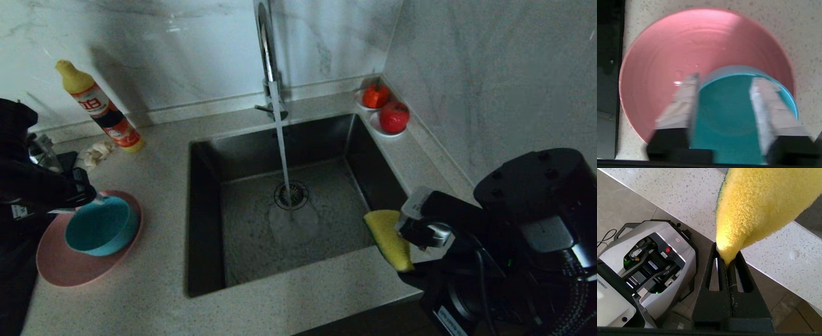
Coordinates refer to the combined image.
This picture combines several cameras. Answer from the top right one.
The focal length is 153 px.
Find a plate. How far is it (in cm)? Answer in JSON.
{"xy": [677, 46], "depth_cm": 17.0}
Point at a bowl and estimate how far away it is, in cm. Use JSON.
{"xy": [724, 112], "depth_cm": 19.9}
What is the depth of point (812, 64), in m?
0.183
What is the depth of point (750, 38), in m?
0.163
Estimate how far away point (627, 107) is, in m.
0.177
